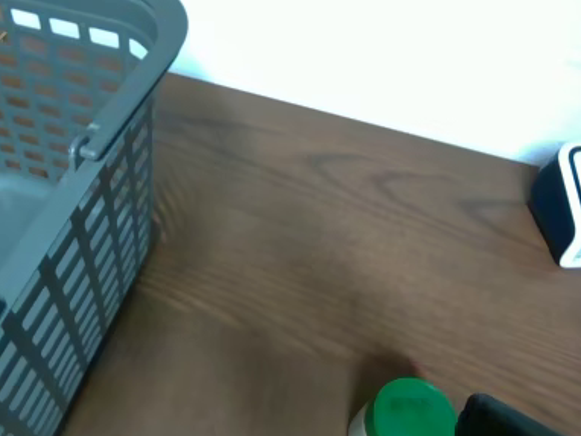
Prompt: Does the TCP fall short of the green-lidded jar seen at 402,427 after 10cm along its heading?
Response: Yes

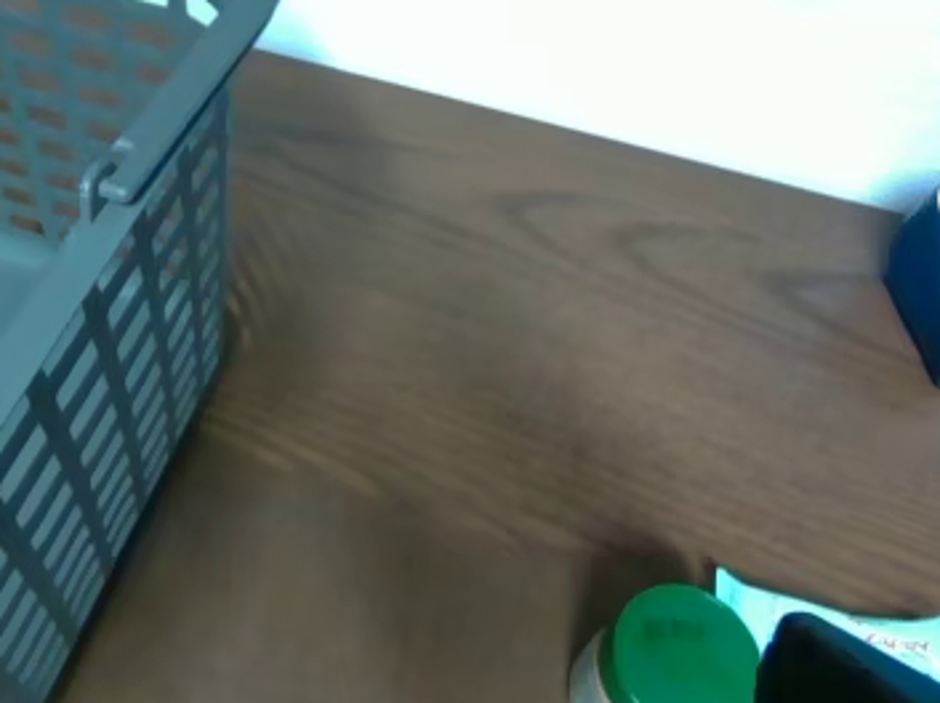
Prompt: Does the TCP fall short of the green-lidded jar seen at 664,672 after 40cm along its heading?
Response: No

